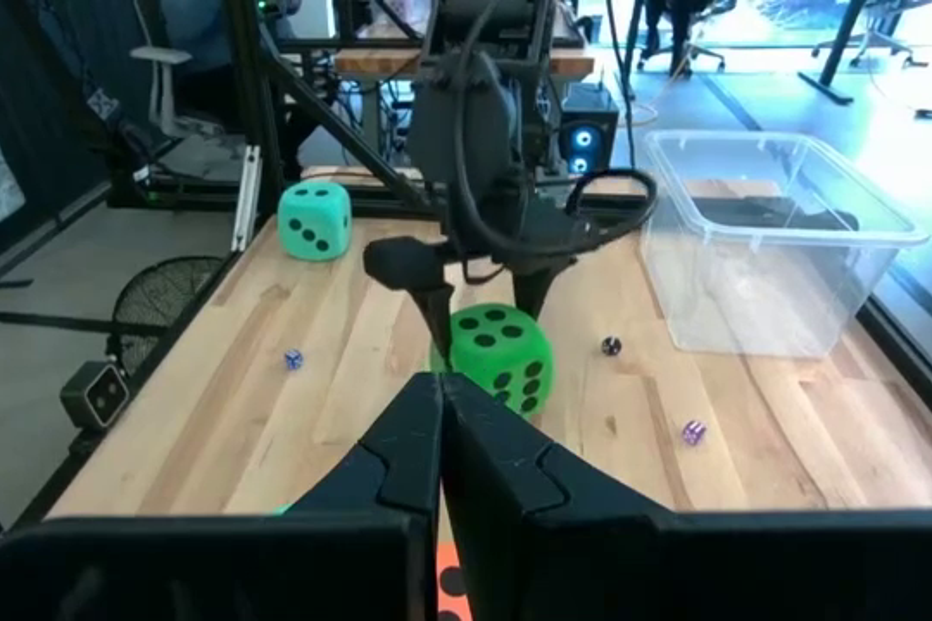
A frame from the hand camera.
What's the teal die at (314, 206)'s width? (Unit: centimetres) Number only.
9.0
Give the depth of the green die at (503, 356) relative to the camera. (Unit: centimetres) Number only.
42.1
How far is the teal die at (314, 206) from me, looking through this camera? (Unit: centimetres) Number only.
69.6
